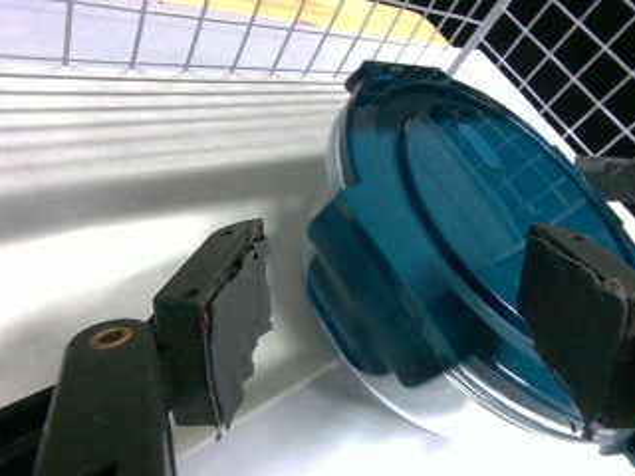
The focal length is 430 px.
Operator: In this picture, how far from the camera is the spot at (507,346)?
[A] 0.105 m
[B] 0.055 m
Robot: [A]
Operator: Can you tell how far the spot at (364,415) is from the camera?
[A] 0.763 m
[B] 0.079 m
[C] 0.168 m
[D] 0.358 m
Robot: [C]
Operator: I need to know: is the spot at (32,48) over 0.4 m from the camera?
[A] No
[B] Yes
Robot: [A]
Operator: i need the depth for the spot at (42,149)
[A] 0.044 m
[B] 0.298 m
[C] 0.083 m
[D] 0.157 m
Robot: [D]
